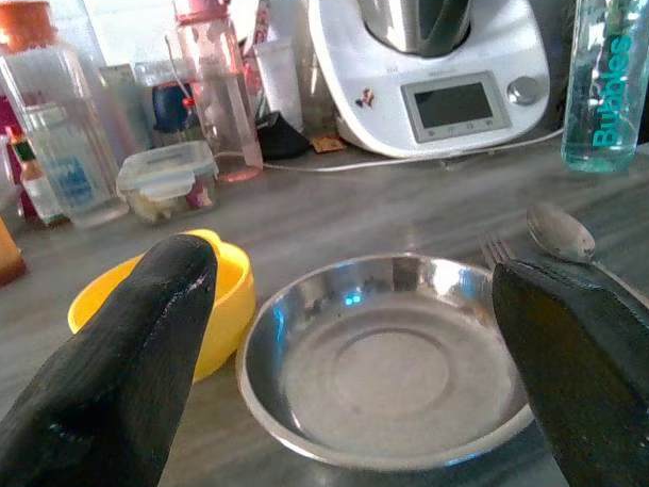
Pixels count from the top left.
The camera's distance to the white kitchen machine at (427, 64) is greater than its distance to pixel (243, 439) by 34 centimetres.
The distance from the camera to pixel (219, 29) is 55 centimetres.
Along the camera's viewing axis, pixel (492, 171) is 50 centimetres out.
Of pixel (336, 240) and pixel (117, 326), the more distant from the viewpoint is pixel (336, 240).
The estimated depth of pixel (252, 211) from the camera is 50 centimetres.
